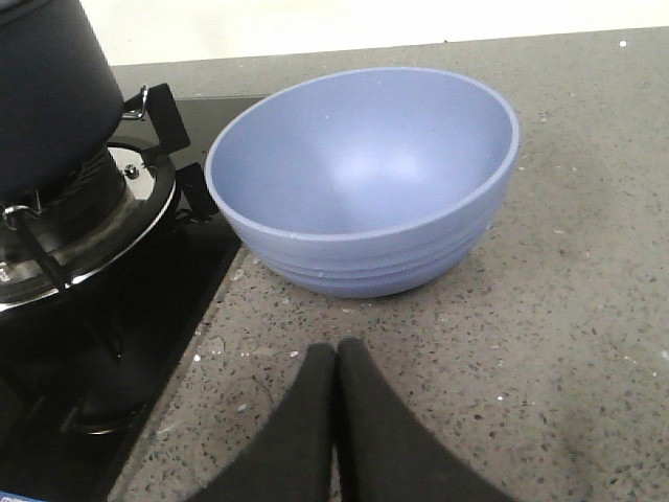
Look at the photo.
Does the camera see the spot at (585,233) at a greater distance than the spot at (324,261)?
Options: Yes | No

Yes

How far off is the spot at (150,351) from whoever took this picture?
Options: 140 millimetres | 259 millimetres

259 millimetres

Report the depth value at the spot at (144,265).
Options: 155 millimetres | 309 millimetres

309 millimetres

